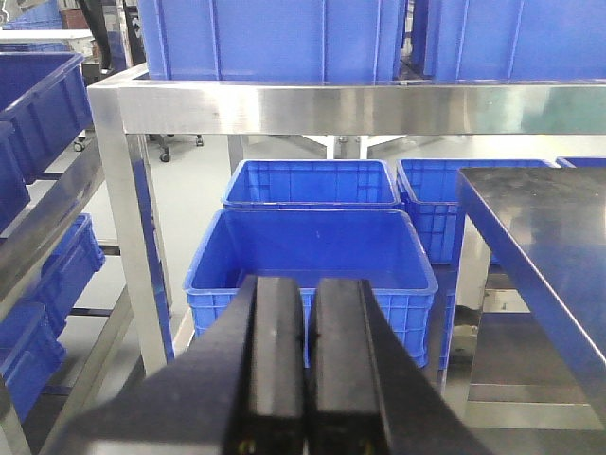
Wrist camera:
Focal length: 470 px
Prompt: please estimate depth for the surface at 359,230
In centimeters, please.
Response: It's 103.0 centimeters away.

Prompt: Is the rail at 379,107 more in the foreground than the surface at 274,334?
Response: Nope.

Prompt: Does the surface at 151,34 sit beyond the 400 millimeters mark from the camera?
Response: Yep.

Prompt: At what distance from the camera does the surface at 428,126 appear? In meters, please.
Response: Looks like 0.559 meters.

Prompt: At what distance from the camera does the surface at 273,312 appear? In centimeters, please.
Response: Looks like 10.1 centimeters.

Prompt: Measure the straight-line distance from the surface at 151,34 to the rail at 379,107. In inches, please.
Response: 11.6 inches or so.

